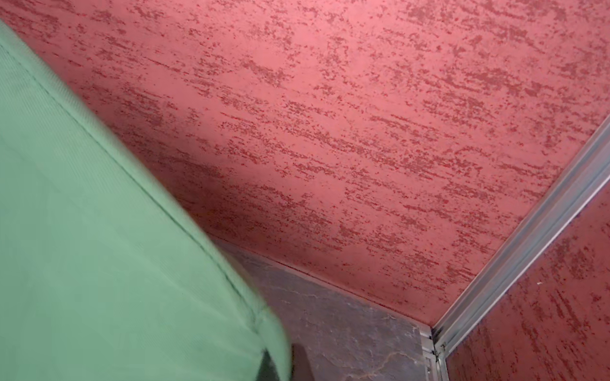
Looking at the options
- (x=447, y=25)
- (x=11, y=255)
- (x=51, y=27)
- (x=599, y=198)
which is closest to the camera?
(x=11, y=255)

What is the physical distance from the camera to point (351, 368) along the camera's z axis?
0.524m

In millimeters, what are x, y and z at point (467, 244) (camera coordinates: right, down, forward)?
(270, 84, 577)

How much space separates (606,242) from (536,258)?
0.348 ft

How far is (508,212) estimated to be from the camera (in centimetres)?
53.8

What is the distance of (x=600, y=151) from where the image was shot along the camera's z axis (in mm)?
457

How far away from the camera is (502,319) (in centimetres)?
55.7

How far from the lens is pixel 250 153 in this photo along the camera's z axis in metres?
0.551

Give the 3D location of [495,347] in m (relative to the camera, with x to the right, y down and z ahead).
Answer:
(0.299, 0.231, 0.551)

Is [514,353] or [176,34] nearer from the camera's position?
[176,34]

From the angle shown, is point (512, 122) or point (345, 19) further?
point (512, 122)

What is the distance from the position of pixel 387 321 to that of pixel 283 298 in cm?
19.8

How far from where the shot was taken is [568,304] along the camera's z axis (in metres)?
0.455

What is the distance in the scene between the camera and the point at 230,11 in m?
0.446

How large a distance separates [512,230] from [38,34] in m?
0.840

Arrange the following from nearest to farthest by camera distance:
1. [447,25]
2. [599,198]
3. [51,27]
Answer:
[447,25], [599,198], [51,27]

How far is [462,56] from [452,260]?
0.321 meters

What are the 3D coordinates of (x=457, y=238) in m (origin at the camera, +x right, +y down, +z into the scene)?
(0.254, 0.074, 0.573)

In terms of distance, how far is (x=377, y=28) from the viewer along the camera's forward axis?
43.2cm

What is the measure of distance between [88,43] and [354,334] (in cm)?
63.7

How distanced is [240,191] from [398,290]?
350 mm

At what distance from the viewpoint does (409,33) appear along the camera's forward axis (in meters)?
0.431

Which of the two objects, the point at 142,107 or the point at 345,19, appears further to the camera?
the point at 142,107
